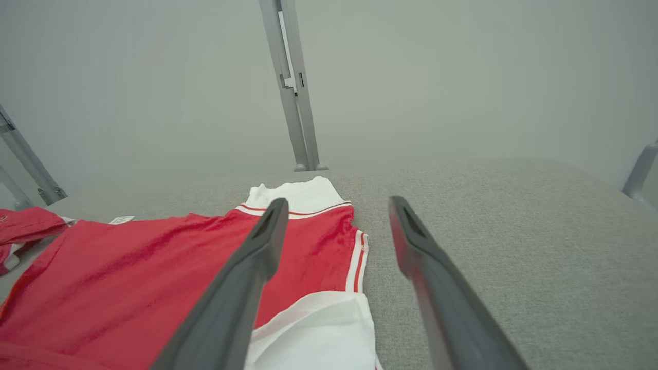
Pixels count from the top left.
Pixel (565, 35) and pixel (387, 356) differ in depth, and the closer of them is pixel (387, 356).
The distance from the camera to pixel (519, 197) comes out to 33 cm.
The distance between the lens and pixel (276, 40) is 62 cm.
